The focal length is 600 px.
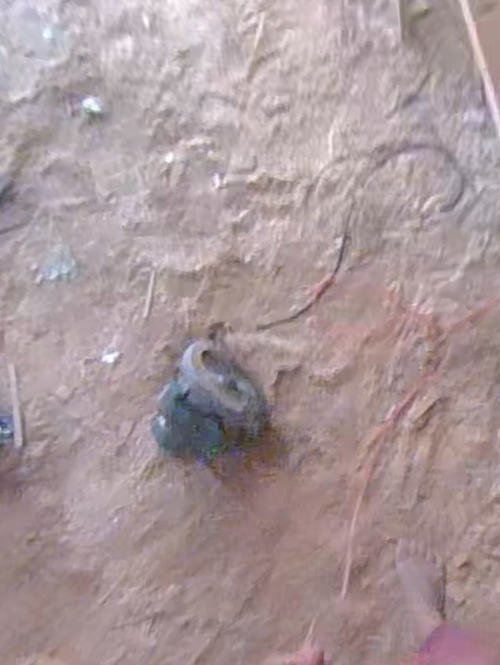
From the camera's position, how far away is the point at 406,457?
1.28 meters

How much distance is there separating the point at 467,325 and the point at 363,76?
659mm

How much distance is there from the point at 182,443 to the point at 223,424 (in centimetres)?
9.2

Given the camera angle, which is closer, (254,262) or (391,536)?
(391,536)

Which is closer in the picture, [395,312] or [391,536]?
[391,536]

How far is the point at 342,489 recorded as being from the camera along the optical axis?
1.27m

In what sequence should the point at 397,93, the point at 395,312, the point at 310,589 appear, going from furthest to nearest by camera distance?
the point at 397,93 → the point at 395,312 → the point at 310,589

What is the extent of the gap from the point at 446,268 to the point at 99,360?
801mm

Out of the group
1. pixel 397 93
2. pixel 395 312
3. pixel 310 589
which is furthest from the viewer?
pixel 397 93

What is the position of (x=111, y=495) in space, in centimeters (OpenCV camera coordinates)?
(-28.7, 36.7, 135.5)

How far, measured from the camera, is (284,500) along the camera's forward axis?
50.76 inches

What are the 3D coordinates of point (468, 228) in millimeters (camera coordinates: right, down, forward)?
(492, -221, 1333)

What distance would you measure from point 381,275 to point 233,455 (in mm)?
521

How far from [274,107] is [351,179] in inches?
10.26

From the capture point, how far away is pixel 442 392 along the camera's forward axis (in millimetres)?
1288

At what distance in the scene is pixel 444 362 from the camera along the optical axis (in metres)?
1.30

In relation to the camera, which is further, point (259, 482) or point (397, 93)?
point (397, 93)

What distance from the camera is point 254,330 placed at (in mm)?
1412

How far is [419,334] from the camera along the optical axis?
1.33 meters

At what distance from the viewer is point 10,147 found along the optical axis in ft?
5.29

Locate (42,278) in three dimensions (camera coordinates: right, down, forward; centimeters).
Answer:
(-43.6, -9.2, 152.8)

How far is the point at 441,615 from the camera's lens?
113.8cm

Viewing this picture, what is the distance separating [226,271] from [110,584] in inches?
28.99
